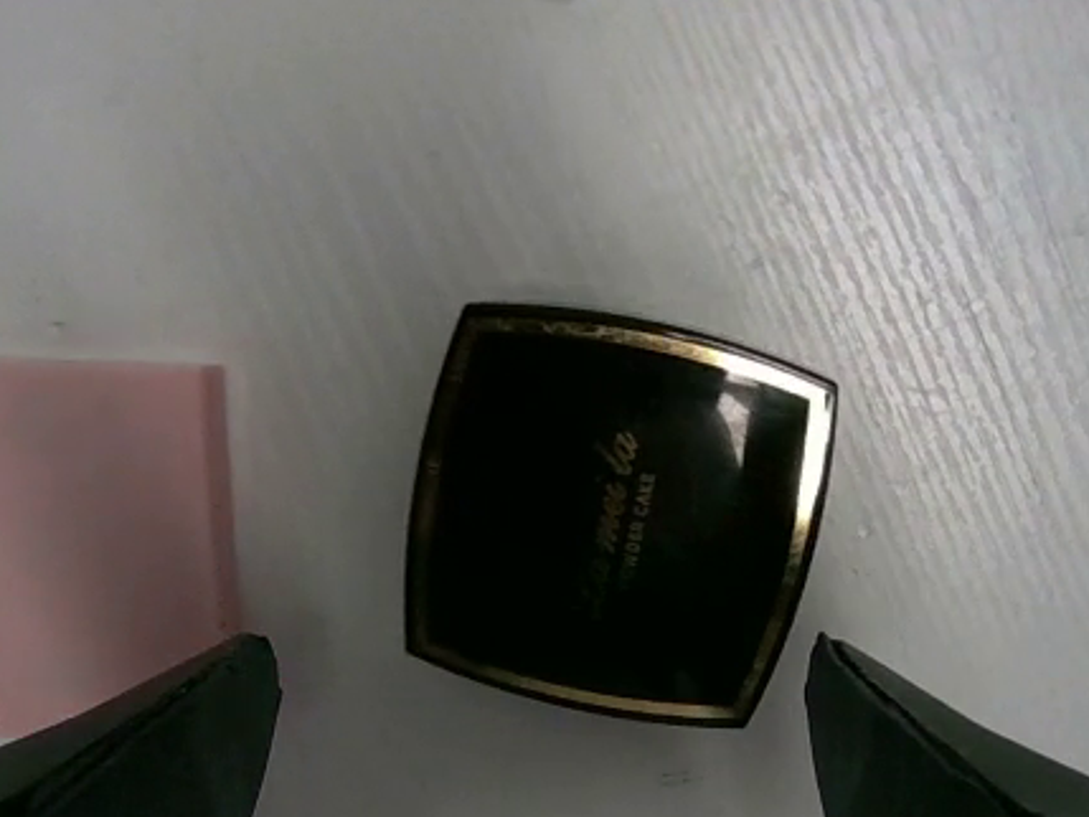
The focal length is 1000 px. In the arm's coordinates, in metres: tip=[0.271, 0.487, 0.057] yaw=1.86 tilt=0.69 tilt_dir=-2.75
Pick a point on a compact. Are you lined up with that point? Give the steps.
Compact: at (623, 473)
Going straight down, the gripper lands at: (554, 625)
Offset right in the image ≈ 0.011 m
Offset up in the image ≈ 0.027 m
Image right, in the arm's axes = (cos(yaw), sin(yaw)) = (cos(1.86), sin(1.86)) = (-0.285, 0.958)
Image up, in the arm's axes = (-sin(yaw), cos(yaw)) = (-0.958, -0.285)
Move = offset right × image right + offset up × image up = 0.011 × (-0.285, 0.958) + 0.027 × (-0.958, -0.285) = (-0.029, 0.003) m
Goal = tip + move = (0.271, 0.487) + (-0.029, 0.003) = (0.242, 0.490) m
Distance to move = √((-0.029)² + 0.003²) = 0.029 m
Lined up (within 0.02 m)? 0.029 ≥ 0.02, so no
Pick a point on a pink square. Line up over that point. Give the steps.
Pink square: at (87, 470)
Going straight down, the gripper lands at: (554, 625)
Offset right in the image ≈ -0.087 m
Offset up in the image ≈ 0.024 m
Image right, in the arm's axes = (cos(yaw), sin(yaw)) = (cos(1.86), sin(1.86)) = (-0.285, 0.958)
Image up, in the arm's axes = (-sin(yaw), cos(yaw)) = (-0.958, -0.285)
Move = offset right × image right + offset up × image up = -0.087 × (-0.285, 0.958) + 0.024 × (-0.958, -0.285) = (0.002, -0.090) m
Goal = tip + move = (0.271, 0.487) + (0.002, -0.090) = (0.273, 0.397) m
Distance to move = √(0.002² + (-0.090)²) = 0.090 m
Lined up already (within 0.02 m)? 0.090 ≥ 0.02, so no
